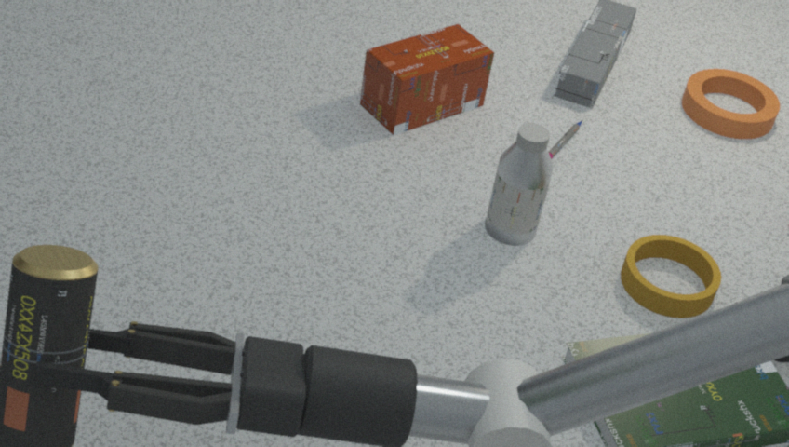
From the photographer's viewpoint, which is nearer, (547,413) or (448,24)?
(547,413)

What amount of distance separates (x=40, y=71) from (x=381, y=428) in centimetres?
68.8

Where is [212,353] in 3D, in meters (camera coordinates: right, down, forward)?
(-0.125, 0.089, 0.791)

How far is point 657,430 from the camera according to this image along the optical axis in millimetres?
944

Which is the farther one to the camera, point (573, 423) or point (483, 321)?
point (483, 321)

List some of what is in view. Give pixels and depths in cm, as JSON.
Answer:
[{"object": "box", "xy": [425, 78], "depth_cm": 121.5}]

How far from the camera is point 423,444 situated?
927 millimetres

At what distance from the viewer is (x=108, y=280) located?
3.355 ft

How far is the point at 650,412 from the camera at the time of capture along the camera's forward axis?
0.96 meters

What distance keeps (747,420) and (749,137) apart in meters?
0.46

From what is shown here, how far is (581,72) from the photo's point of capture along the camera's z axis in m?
1.32

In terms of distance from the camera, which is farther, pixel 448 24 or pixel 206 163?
pixel 448 24

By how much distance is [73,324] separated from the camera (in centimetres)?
72.8

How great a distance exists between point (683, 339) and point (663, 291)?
0.33 m

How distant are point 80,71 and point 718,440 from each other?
769 millimetres

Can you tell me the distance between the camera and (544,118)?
130.2cm

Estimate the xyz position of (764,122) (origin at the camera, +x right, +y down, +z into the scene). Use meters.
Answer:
(0.422, -0.115, 1.312)

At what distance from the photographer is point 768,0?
1.59 m
